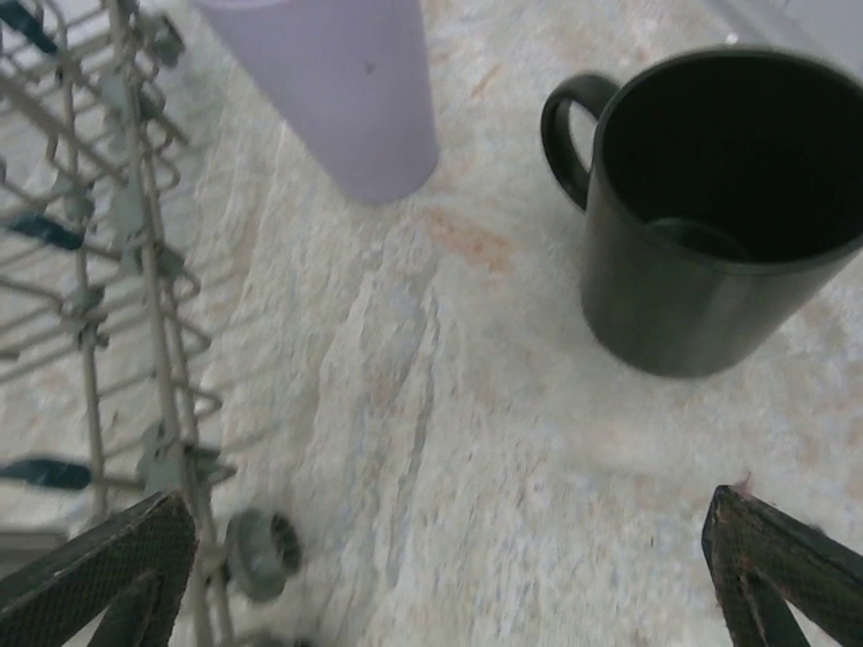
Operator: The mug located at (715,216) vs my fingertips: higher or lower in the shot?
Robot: Higher
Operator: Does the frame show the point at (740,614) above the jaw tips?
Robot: No
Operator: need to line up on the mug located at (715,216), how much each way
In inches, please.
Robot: Right 4.6 in, up 0.6 in
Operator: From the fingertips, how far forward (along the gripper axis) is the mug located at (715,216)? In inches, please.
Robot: 6.2 in
